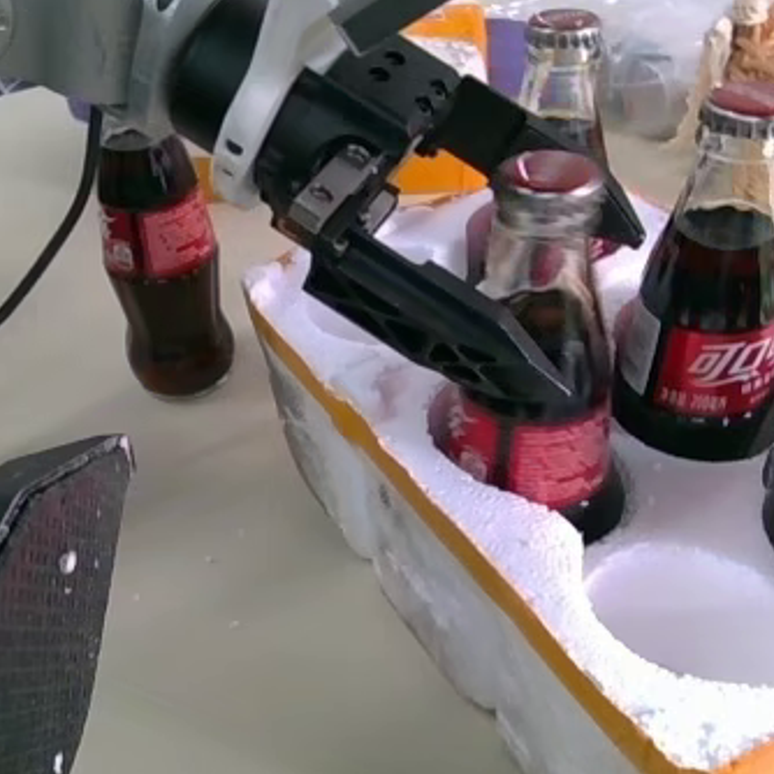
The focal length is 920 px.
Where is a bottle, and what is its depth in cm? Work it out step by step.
Position in the image: (163, 265)
Edge pixels: (108, 268), (217, 249)
Size in the image = sqrt((217 - 108)^2 + (268 - 249)^2) = 111 px
True size ≈ 5.1 cm
Depth = focal length * true size / size in the image = 920 * 5.1 / 111 = 42.3 cm
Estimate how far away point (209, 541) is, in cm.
39.3
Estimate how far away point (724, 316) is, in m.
0.28
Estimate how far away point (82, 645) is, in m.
0.08
